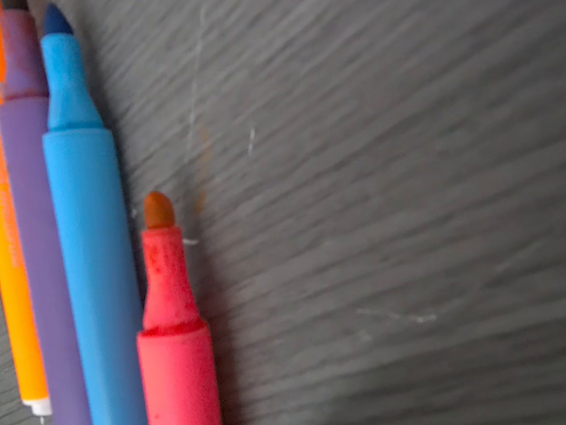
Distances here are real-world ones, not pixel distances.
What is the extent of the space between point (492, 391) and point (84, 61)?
0.109 meters

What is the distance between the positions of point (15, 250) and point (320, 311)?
8.3cm

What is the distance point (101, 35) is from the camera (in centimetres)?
10.5

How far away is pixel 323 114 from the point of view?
0.252 ft

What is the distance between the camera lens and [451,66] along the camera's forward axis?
66 mm

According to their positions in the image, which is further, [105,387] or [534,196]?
[105,387]

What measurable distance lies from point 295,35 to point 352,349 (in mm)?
52

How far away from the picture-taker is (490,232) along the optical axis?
65 millimetres

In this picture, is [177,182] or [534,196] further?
[177,182]

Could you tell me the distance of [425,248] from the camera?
2.73 inches

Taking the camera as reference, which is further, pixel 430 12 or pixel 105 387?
pixel 105 387

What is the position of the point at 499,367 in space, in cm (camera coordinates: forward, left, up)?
(6.5, -3.2, -2.2)

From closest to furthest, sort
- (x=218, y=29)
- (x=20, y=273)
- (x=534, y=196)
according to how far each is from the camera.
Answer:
(x=534, y=196) → (x=218, y=29) → (x=20, y=273)

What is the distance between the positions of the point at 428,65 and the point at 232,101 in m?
0.036

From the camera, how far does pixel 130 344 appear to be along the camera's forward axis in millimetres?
97

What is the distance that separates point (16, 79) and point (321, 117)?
7.6cm

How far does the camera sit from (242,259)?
0.291ft

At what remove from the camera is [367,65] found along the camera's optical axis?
2.85 inches

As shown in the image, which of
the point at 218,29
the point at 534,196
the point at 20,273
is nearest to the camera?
the point at 534,196

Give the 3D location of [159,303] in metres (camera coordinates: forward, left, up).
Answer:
(0.086, 0.025, -0.017)

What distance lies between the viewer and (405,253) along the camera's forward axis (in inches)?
2.80

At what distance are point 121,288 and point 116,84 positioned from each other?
0.044m

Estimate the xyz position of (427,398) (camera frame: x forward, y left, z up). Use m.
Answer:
(0.071, -0.024, -0.029)
